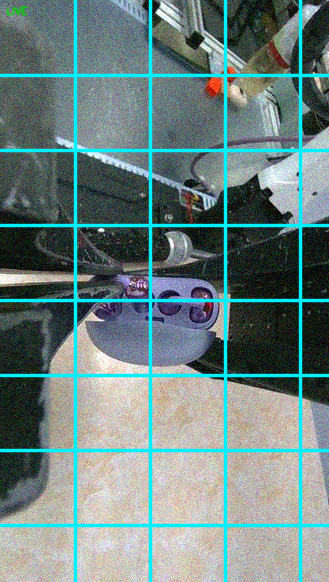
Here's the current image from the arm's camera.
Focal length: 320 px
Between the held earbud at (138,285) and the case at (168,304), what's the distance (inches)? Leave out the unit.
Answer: 0.8
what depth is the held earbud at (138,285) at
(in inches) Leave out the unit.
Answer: 5.9
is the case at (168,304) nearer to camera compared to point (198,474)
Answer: yes
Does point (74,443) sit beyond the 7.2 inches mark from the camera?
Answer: yes
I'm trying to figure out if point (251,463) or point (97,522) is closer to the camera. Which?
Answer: point (97,522)
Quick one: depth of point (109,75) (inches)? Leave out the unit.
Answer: 20.4
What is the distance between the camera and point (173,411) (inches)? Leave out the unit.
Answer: 17.1
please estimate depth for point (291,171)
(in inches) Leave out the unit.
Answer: 15.9
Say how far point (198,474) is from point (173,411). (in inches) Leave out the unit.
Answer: 3.6
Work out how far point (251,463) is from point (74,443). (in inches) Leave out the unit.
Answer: 11.5
